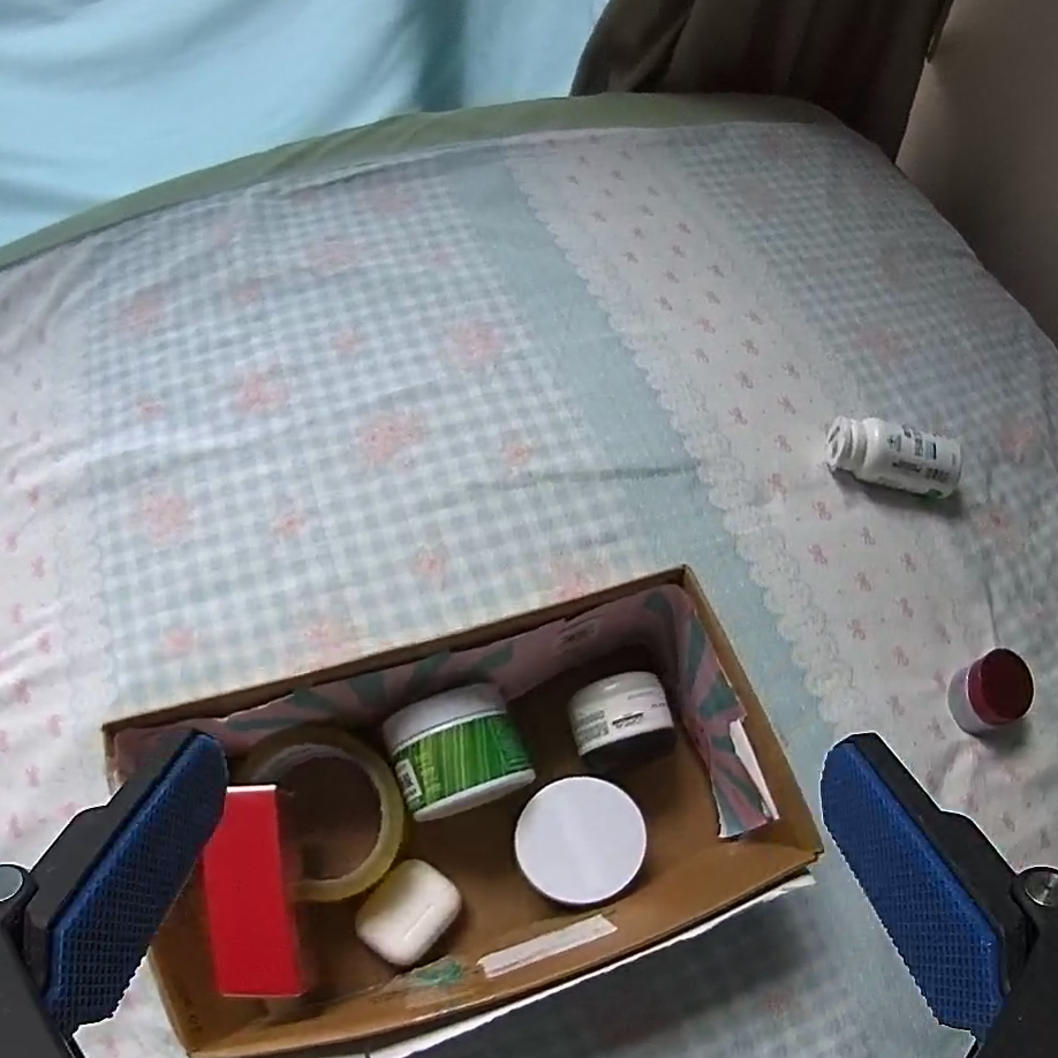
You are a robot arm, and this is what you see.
From the camera's view, is it untrue that the dark jar @ column 619, row 716 is not to the right of the small red-capped jar @ column 989, row 694?
A. yes B. no
Answer: B. no
To carry something from the small red-capped jar @ column 989, row 694 over to the tape roll, which direction in the camera image does the arm travel, right or left?
A. right B. left
Answer: B. left
Turning the image 90 degrees counterclockwise, in which half would the tape roll land, top or bottom?
A. bottom B. top
Answer: A. bottom
Swinging the camera left or right: which one points it more at the cardboard box @ column 770, row 785?
A. right B. left
Answer: A. right
